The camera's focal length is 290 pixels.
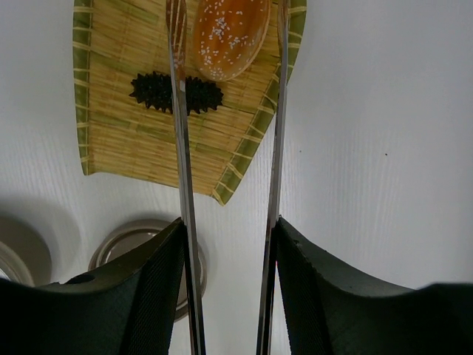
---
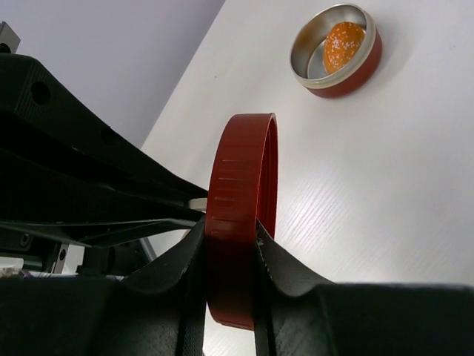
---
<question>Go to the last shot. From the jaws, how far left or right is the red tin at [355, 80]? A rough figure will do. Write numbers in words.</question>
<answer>Right: sixteen centimetres</answer>
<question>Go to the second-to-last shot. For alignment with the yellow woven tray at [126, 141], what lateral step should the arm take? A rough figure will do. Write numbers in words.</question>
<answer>Left: nine centimetres</answer>
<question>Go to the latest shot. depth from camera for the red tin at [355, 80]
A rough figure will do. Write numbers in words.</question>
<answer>Thirty-seven centimetres</answer>
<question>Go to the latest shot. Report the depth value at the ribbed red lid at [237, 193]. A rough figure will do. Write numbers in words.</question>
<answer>Eleven centimetres</answer>
